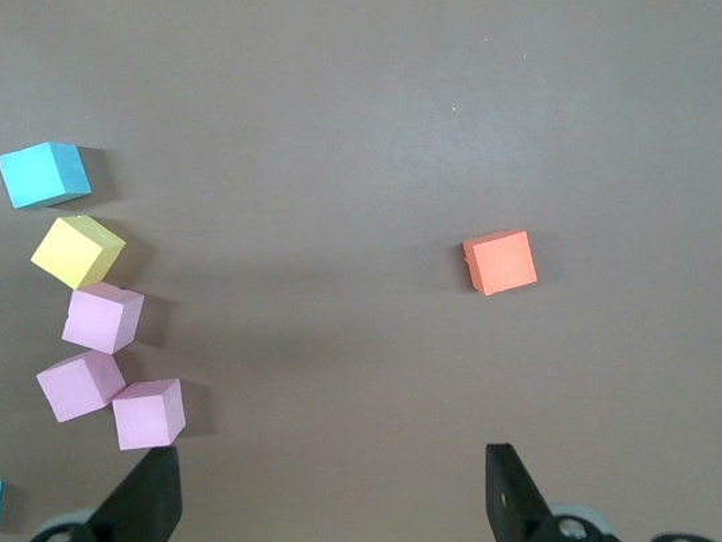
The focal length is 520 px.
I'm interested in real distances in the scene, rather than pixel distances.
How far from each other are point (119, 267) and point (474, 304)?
44.0 centimetres

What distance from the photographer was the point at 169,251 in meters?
0.638

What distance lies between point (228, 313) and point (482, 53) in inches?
17.13

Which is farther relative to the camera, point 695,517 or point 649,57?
point 695,517

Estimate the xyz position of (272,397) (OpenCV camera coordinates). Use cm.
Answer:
(-11.1, 15.9, 66.4)

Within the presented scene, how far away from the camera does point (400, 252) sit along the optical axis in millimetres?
634

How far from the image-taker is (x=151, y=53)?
0.601 m

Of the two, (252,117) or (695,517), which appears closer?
(252,117)

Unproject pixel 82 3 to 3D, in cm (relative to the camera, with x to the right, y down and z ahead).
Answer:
(-31.9, -30.7, 59.2)

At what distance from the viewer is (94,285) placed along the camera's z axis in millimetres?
618

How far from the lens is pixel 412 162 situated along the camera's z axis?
617 millimetres

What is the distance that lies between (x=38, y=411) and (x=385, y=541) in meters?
0.480

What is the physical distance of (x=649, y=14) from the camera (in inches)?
23.16

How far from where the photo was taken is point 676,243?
0.628 metres

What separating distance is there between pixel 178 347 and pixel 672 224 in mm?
628

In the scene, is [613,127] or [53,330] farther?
[53,330]

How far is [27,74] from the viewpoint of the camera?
0.606 meters

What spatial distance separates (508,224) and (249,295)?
1.073 ft

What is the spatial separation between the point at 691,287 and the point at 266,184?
1.766ft

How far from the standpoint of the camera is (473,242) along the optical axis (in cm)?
59.8

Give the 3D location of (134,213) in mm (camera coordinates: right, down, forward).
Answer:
(-275, -70, 632)
